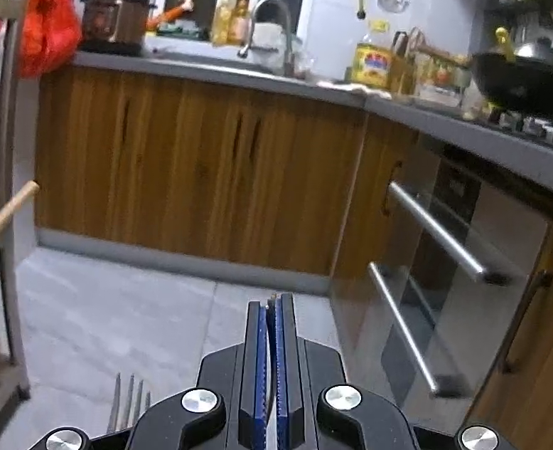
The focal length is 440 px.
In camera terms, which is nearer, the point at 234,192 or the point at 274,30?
the point at 234,192

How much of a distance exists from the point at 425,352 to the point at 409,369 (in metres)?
0.103

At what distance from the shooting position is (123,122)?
1459 millimetres

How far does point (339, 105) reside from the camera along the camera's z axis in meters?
1.466

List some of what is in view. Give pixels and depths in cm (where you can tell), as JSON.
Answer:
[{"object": "steel shelf rack", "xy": [9, 133], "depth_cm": 70.2}, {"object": "oven", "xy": [435, 248]}]

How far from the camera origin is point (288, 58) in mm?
1812

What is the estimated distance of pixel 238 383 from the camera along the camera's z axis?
0.090 m

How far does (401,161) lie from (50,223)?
133.5cm

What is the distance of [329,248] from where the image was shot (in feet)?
5.408

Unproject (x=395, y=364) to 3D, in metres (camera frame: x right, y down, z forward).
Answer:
(0.262, 0.310, 0.910)

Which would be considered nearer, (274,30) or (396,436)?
(396,436)

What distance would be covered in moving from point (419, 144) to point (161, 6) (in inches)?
63.00

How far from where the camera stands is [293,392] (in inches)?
3.37

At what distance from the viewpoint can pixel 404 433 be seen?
0.226 feet

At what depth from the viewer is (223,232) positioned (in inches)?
63.44

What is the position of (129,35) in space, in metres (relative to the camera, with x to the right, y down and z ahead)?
(-0.562, -0.721, 1.499)

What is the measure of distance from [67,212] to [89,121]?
373mm
